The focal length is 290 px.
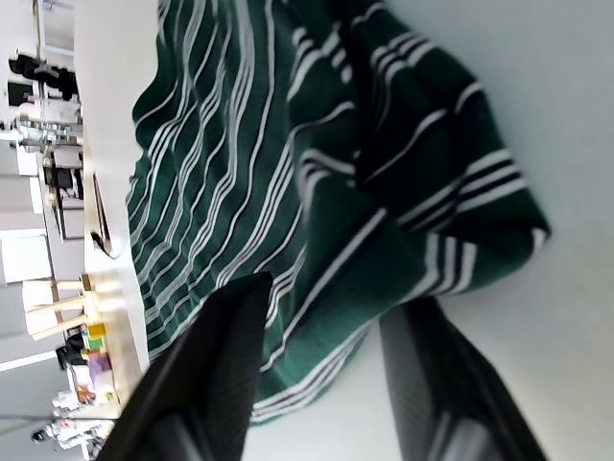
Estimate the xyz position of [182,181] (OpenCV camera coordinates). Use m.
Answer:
(-0.093, -0.049, 0.208)

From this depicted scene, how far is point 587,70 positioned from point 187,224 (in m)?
0.213

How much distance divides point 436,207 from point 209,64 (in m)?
0.157

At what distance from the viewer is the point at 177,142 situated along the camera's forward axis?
0.206 metres

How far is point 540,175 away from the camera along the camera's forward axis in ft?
0.232

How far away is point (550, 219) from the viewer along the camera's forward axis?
7.0cm

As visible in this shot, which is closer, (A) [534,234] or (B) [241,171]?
(A) [534,234]

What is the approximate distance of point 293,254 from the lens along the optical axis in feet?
0.402

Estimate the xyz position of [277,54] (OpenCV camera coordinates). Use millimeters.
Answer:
(-14, -75, 112)

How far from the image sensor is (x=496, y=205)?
67mm

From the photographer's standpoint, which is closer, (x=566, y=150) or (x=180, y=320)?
(x=566, y=150)

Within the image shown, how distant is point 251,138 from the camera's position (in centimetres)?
13.4

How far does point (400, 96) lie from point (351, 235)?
0.041m

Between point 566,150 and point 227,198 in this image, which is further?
point 227,198

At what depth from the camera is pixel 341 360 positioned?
0.107 meters

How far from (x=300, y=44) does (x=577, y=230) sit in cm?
9.8

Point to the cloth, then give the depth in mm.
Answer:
[317, 163], 87 mm

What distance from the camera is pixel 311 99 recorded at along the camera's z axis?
0.095 m
